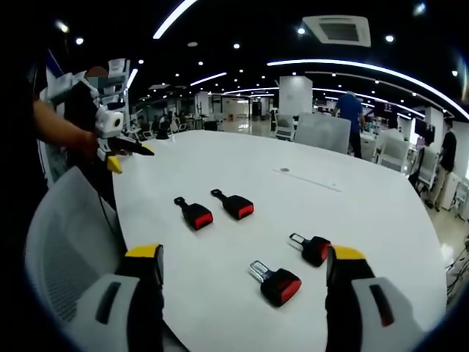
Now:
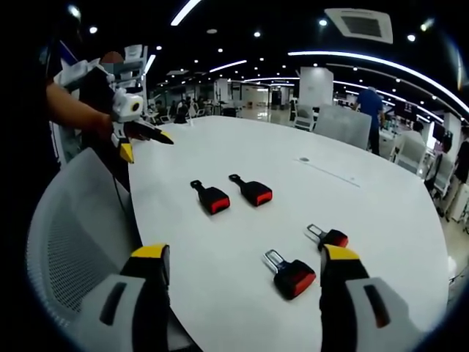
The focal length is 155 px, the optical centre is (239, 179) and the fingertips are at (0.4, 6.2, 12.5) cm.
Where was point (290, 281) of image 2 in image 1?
[275, 289]
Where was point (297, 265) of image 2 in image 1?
[282, 274]
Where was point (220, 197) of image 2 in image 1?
[203, 213]
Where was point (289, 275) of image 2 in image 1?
[275, 283]
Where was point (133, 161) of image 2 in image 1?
[120, 171]
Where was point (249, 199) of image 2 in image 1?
[231, 213]
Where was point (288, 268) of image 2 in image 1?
[273, 277]
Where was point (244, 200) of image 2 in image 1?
[226, 214]
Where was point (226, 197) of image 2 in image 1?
[208, 213]
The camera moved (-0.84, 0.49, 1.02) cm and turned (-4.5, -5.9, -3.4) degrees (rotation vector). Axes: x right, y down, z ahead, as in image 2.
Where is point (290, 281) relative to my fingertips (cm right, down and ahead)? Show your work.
Match in image 1: (275, 289)
Lens distortion: too large to triangulate
Depth ≈ 16.5 cm
Right of the camera ≈ 6.7 cm
Down from the camera ≈ 13.4 cm
Offset = (right, down, depth) - fingertips = (6.7, 13.4, 16.5) - (0.4, 6.2, 12.5) = (6.3, 7.2, 4.0) cm
Is that point where the fingertips would close? no
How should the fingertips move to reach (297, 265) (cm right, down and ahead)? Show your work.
Match in image 1: (282, 274)
Lens distortion: too large to triangulate
Depth ≈ 18.5 cm
Right of the camera ≈ 8.3 cm
Down from the camera ≈ 12.2 cm
Offset = (right, down, depth) - fingertips = (8.3, 12.2, 18.5) - (0.4, 6.2, 12.5) = (7.9, 6.0, 6.0) cm
Is that point where the fingertips would close? no
